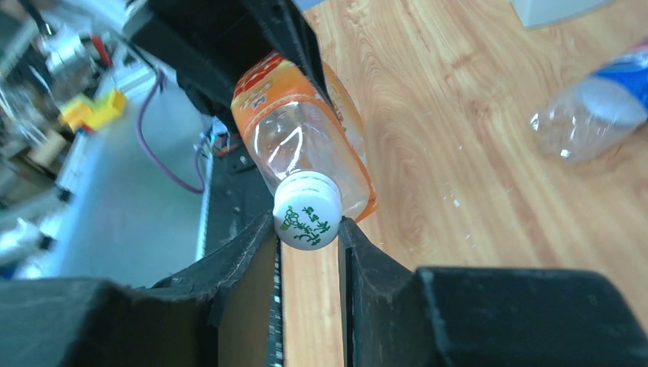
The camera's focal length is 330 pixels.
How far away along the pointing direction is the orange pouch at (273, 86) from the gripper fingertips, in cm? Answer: 7.2
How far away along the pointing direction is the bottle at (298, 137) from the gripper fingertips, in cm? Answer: 3.9
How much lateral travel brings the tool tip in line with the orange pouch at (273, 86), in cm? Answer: left 2.0
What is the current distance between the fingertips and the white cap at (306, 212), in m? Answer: 0.015
